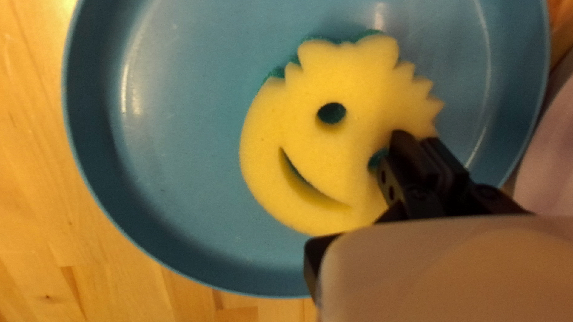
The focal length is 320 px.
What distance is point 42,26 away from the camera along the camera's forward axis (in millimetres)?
155

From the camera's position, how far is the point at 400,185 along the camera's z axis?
0.399ft

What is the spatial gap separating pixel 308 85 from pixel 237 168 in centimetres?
8.0

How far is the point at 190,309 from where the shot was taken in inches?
10.36

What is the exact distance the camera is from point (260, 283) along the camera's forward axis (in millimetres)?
230

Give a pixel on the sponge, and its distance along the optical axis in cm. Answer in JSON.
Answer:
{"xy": [298, 125], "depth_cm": 15.0}

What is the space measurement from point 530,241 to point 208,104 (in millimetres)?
154

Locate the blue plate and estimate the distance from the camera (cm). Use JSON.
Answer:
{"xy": [185, 155], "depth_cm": 19.2}

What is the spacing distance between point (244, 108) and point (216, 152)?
1.30 inches

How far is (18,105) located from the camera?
0.566 feet

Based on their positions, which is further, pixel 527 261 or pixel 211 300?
pixel 211 300

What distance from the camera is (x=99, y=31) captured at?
0.482 ft

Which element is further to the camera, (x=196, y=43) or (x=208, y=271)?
(x=208, y=271)

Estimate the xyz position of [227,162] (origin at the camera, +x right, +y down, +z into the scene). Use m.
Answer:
(-0.035, 0.002, 0.197)

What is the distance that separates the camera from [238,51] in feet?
0.547

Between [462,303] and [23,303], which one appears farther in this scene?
[23,303]

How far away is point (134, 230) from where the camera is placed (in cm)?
19.4

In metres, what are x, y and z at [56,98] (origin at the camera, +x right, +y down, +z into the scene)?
(-0.124, -0.034, 0.172)

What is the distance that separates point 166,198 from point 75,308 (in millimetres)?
137
